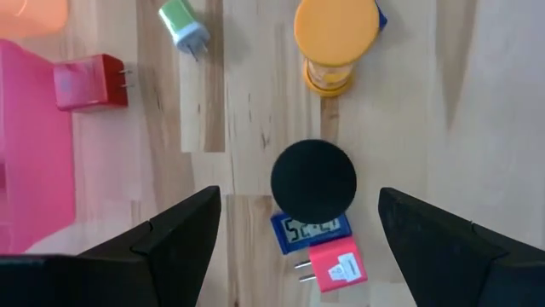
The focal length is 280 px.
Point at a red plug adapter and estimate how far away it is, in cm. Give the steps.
Pixel: (89, 77)
Edges: (88, 57), (93, 110)
Apparent span = sqrt((93 - 88)^2 + (110 - 57)^2) = 53 px
Actual span: about 4.8 cm
Distance = focal length * actual span / apparent span = 280 * 4.8 / 53 = 25.4 cm
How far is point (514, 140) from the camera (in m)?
0.219
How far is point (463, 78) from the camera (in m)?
0.223
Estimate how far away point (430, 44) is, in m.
0.226
